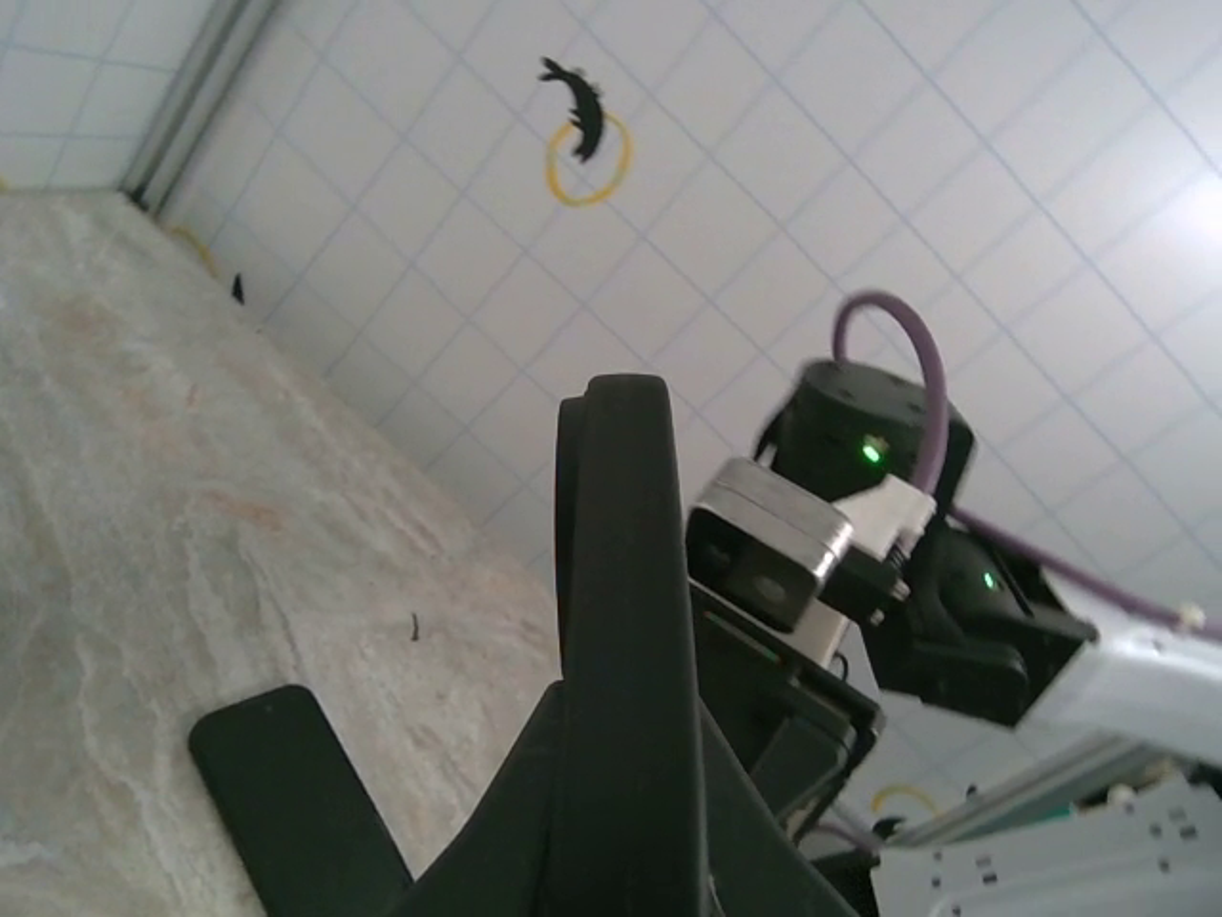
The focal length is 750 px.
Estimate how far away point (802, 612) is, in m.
0.212
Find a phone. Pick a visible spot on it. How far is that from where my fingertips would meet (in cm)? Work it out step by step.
Where the fingertips would meet: at (619, 720), depth: about 9.6 cm
Phone: at (312, 839), depth: about 38.6 cm
Forward = object depth - fingertip depth = 38.6 - 9.6 = 29.0 cm
Right of the fingertips: about -15.6 cm
Down from the fingertips: about 16.3 cm
Total distance = sqrt(forward^2 + right^2 + down^2) = sqrt(29.0^2 + (-15.6)^2 + 16.3^2) = 36.7 cm
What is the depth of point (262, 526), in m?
0.511
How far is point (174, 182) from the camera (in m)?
0.685
